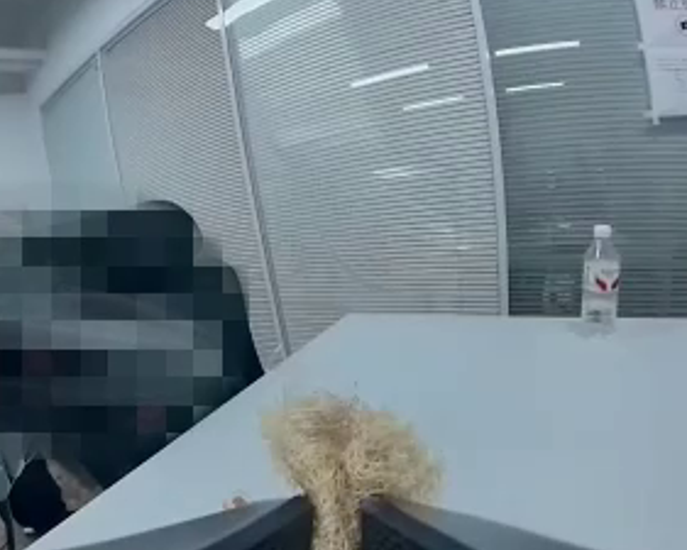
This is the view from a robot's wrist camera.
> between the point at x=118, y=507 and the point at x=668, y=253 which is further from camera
the point at x=668, y=253
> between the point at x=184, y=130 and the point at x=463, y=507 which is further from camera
the point at x=184, y=130
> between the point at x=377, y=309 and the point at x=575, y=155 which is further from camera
the point at x=377, y=309
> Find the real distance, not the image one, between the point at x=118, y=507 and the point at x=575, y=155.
about 134.6 cm
